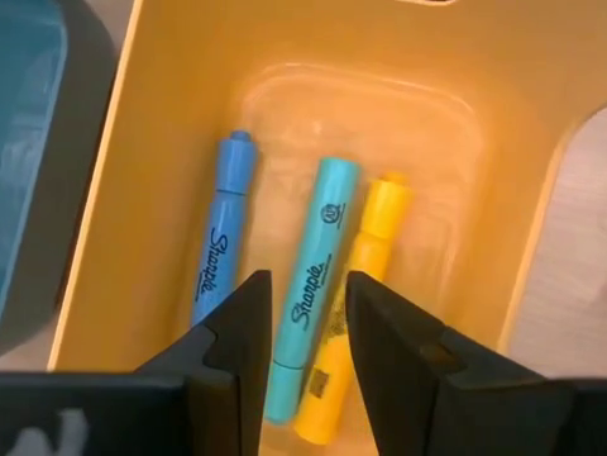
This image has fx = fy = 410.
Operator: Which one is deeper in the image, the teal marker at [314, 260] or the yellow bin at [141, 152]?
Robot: teal marker
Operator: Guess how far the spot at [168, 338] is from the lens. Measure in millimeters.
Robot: 189
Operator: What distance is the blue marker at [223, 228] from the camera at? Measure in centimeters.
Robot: 17.8
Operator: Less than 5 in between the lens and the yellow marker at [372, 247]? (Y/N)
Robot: N
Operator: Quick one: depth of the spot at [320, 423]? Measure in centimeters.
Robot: 16.6
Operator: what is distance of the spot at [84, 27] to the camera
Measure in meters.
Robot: 0.169
